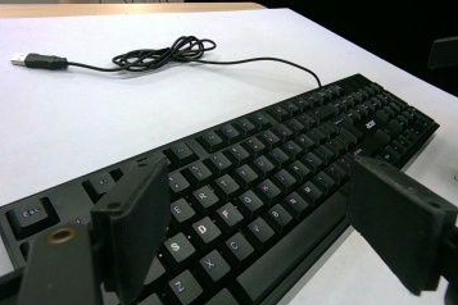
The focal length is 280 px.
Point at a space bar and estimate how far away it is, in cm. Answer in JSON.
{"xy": [262, 276], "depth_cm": 15.5}
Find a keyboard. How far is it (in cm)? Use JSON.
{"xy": [258, 173], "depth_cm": 21.1}
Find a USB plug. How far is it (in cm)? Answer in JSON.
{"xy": [32, 60], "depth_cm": 25.2}
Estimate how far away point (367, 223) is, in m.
0.089
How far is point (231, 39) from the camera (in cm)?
42.0
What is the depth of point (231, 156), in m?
0.214
